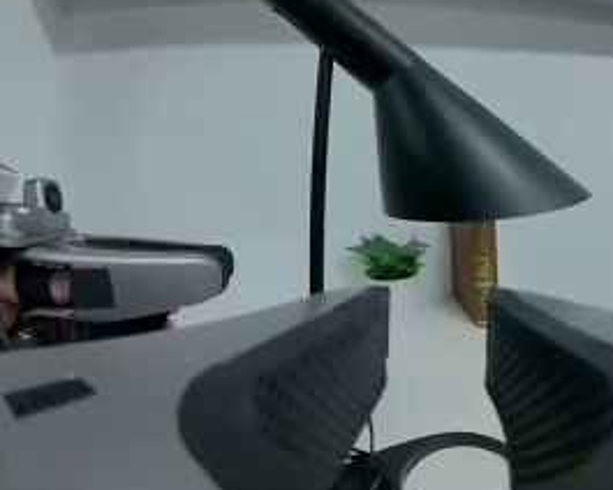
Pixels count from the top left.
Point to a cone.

(438, 130)

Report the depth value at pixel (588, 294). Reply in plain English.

30.3 inches from the camera.

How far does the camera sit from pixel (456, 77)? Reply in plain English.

Estimated at 25.9 inches.

